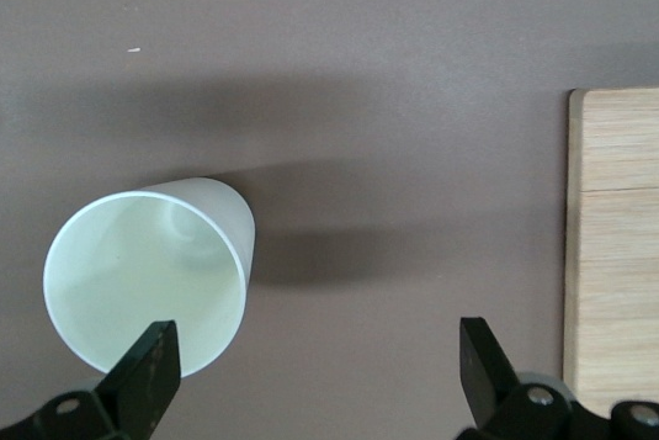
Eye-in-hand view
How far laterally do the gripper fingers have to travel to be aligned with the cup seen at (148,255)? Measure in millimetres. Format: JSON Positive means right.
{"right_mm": -91}

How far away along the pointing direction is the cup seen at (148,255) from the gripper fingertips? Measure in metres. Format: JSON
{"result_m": 0.080}

